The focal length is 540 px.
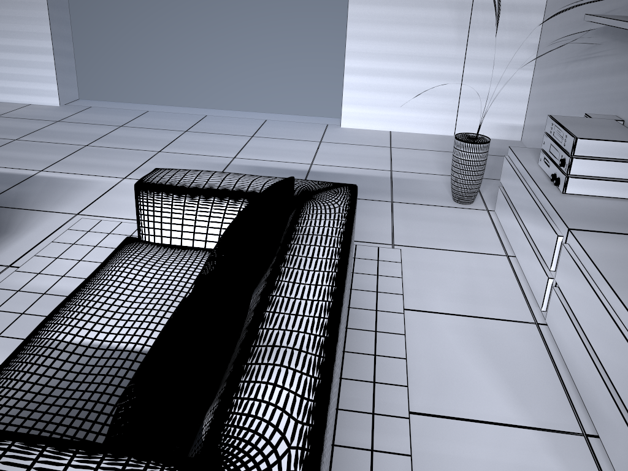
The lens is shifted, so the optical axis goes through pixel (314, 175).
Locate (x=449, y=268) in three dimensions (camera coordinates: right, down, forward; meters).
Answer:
(0.68, 0.47, 2.72)

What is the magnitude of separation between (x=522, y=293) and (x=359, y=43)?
2.97 m

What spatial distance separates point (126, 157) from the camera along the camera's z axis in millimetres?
4082

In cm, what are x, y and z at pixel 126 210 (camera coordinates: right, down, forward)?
(-111, 21, 319)

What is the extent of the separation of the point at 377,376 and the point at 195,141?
302cm

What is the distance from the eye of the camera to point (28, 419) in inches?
51.7

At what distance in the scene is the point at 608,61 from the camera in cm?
323

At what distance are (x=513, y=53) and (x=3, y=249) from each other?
13.5 feet

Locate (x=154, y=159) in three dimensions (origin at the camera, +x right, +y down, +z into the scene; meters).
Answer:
(-1.20, -0.12, 4.07)

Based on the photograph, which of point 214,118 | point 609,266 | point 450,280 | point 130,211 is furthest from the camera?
point 214,118

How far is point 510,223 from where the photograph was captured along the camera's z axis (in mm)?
2934

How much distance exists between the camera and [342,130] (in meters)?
5.04

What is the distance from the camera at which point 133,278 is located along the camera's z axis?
1.94 m

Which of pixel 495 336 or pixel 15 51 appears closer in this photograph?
pixel 495 336

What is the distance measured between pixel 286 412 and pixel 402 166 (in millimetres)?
3235

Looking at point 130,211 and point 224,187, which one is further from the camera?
point 130,211

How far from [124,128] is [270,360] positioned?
4.03m

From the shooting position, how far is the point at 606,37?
3.29 meters

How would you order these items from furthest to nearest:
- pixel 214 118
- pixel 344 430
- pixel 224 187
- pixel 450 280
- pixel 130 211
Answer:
pixel 214 118 > pixel 130 211 > pixel 450 280 > pixel 224 187 > pixel 344 430

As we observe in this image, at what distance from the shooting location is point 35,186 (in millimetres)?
3482

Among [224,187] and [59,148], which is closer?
[224,187]

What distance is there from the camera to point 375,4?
474 centimetres

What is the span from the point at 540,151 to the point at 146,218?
2.02 meters
